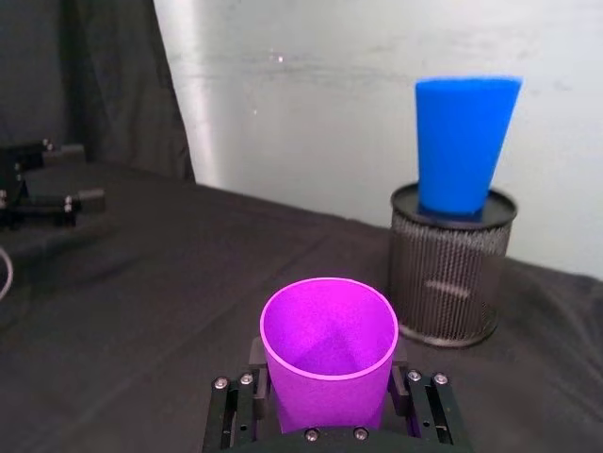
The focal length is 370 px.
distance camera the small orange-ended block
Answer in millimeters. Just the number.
not found

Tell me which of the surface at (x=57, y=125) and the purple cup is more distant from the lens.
surface at (x=57, y=125)

